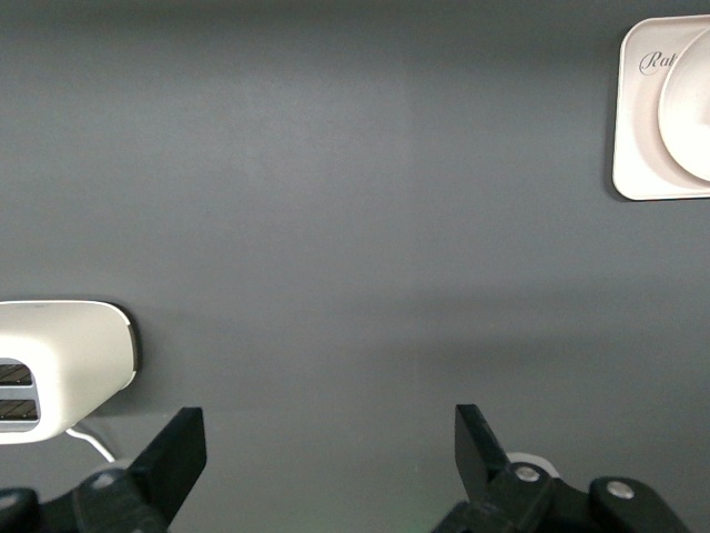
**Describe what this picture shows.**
A robot's two black gripper fingers reach over a plain grey surface, with a cream two-slot toaster at the left and a pale, rounded-corner item holding a round white piece at the upper right.

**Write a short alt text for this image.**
Black gripper fingers above a grey surface with a toaster and a pale dish-like object at the edges.

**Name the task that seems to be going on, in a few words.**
Unclear; possibly a toaster-related kitchen task.

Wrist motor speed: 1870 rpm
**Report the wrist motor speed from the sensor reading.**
The wrist motor speed is 1870 rpm.

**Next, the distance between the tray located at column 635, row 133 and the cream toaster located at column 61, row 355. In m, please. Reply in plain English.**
0.749 m or so.

